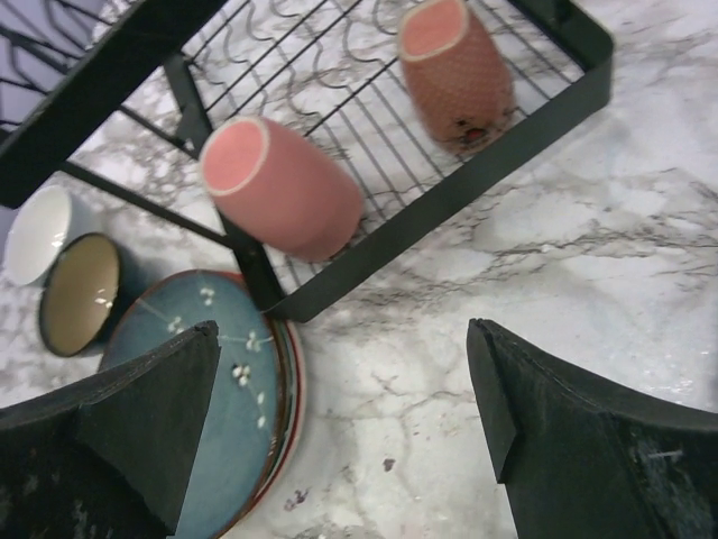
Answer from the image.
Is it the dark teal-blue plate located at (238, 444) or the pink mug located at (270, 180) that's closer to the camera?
the pink mug
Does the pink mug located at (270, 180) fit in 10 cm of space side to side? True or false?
true
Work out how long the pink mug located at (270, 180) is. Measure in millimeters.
121 mm
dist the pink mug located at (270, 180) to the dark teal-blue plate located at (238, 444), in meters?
0.192 m
